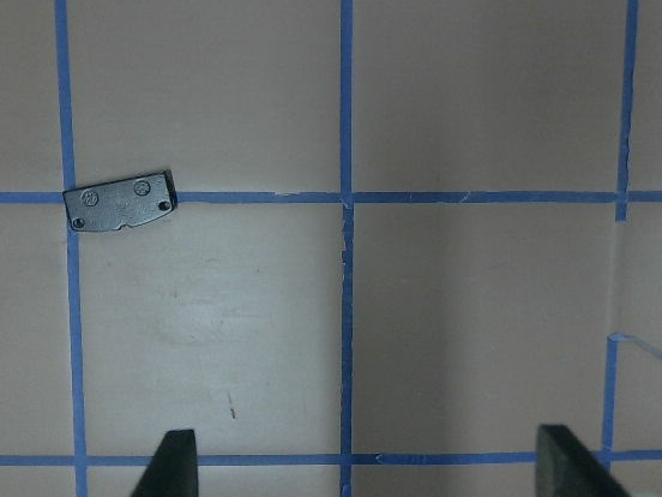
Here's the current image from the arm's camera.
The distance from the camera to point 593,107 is 19in.
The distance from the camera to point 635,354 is 20in.
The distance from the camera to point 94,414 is 20in.
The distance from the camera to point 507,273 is 20in.
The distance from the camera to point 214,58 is 18in.
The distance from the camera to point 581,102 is 19in.
